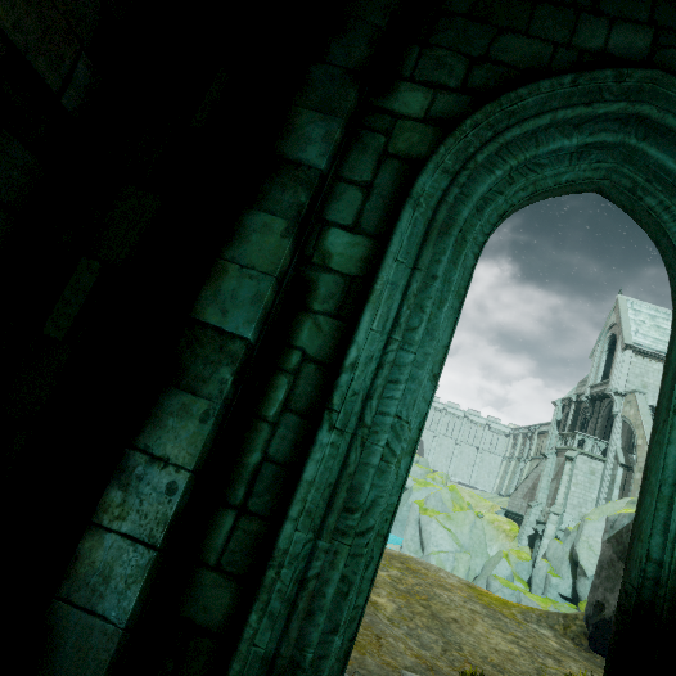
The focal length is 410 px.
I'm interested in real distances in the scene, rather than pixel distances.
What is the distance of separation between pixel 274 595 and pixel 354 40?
310cm

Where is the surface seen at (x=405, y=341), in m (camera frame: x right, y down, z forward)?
(0.38, 0.02, 2.33)

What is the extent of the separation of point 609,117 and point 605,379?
42.2 m

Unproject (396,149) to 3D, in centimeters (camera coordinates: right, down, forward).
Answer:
(35, -112, 250)

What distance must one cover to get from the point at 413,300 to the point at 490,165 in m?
1.09

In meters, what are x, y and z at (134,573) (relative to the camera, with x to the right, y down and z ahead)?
(-0.91, 1.05, 1.79)

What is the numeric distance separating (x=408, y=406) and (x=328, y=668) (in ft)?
4.52

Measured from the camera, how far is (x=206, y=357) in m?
2.05

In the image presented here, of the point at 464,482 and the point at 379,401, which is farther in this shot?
the point at 464,482

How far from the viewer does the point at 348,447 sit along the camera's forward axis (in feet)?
6.77

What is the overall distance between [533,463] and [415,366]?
6187 cm

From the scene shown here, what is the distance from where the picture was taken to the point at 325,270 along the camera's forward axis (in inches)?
90.4

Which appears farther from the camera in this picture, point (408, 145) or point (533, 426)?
point (533, 426)

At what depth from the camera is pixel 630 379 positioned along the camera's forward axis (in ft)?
110

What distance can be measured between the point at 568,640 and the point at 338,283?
13013 millimetres

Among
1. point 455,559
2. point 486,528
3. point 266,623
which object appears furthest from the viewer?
point 486,528

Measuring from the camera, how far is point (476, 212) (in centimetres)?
264

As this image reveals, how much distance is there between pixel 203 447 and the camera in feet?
6.37

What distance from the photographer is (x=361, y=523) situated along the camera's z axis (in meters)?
2.16

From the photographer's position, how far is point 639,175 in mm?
2674

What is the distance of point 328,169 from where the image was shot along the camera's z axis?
7.85ft

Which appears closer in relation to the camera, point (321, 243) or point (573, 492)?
point (321, 243)

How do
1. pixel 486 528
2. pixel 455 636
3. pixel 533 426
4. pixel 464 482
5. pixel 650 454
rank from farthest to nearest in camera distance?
pixel 464 482
pixel 533 426
pixel 486 528
pixel 455 636
pixel 650 454
